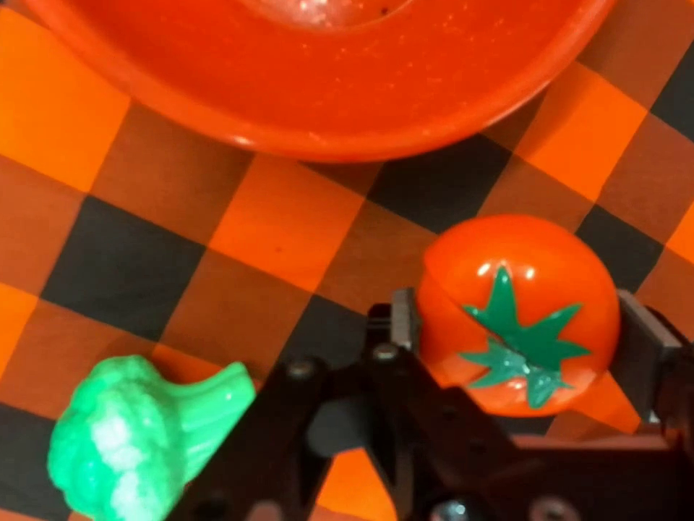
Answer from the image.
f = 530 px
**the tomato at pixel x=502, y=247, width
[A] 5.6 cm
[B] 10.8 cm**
A

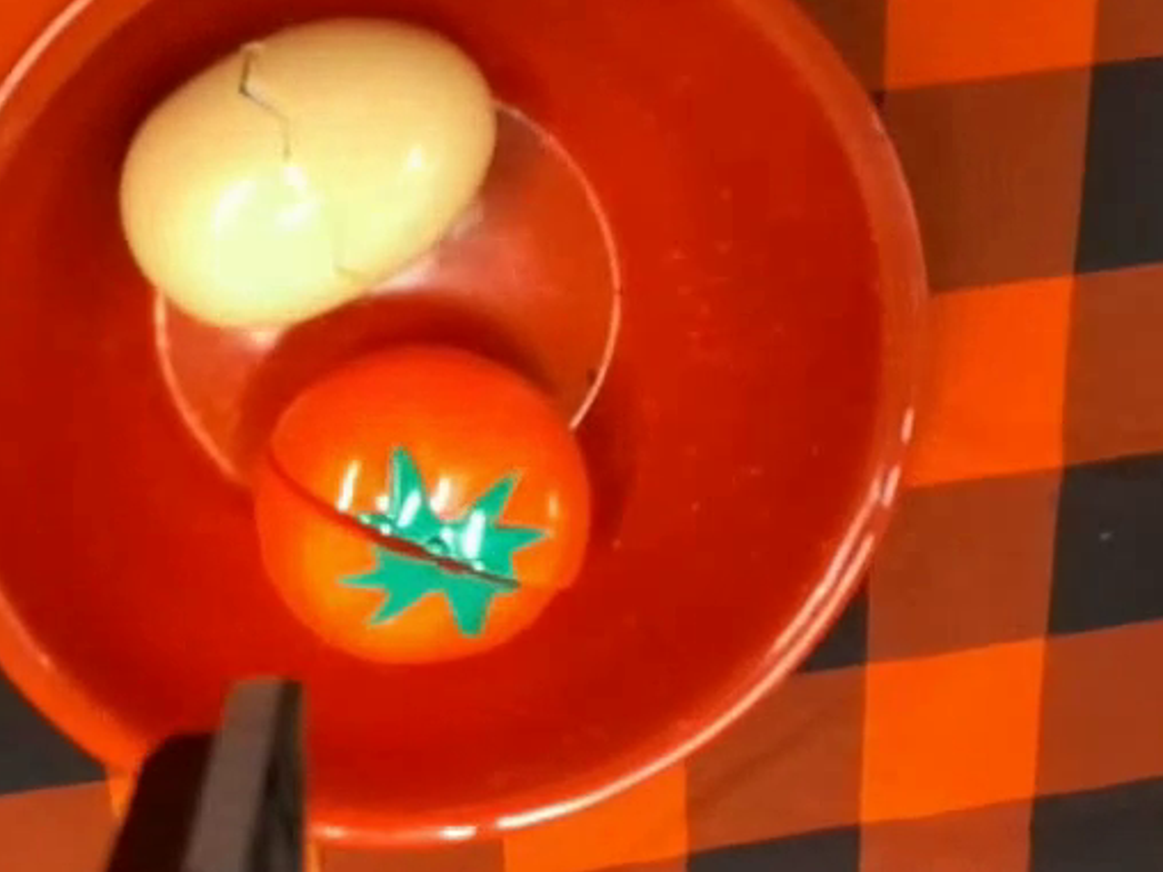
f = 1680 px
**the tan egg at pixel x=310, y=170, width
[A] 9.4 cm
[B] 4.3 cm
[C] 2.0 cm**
B

